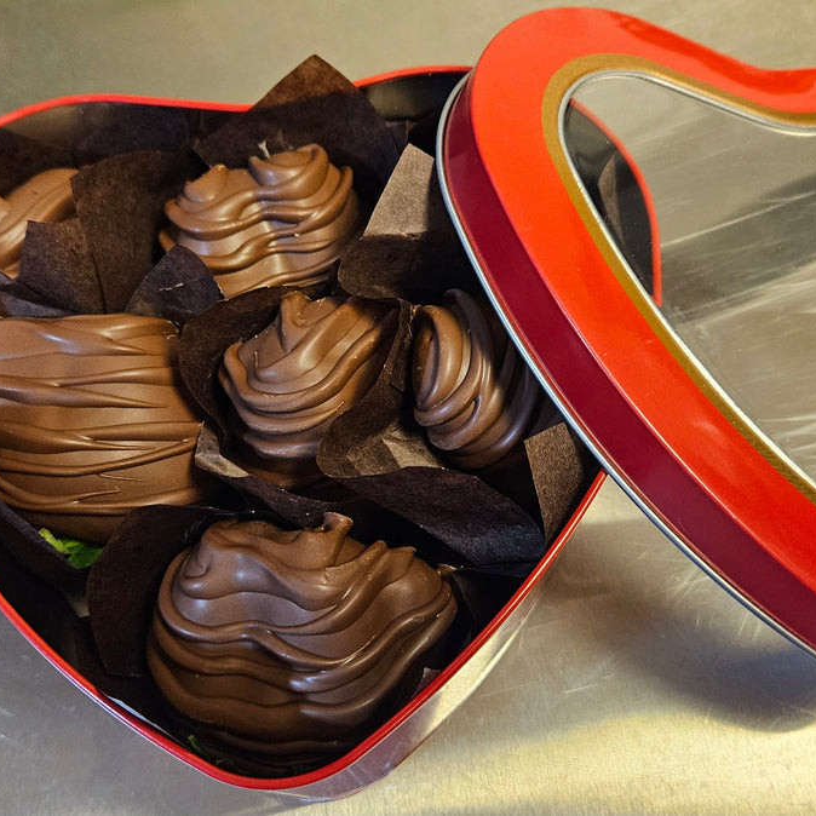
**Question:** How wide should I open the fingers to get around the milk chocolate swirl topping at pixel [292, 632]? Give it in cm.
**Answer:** 6.0

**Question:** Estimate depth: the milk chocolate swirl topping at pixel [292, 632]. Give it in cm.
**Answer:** 22.9

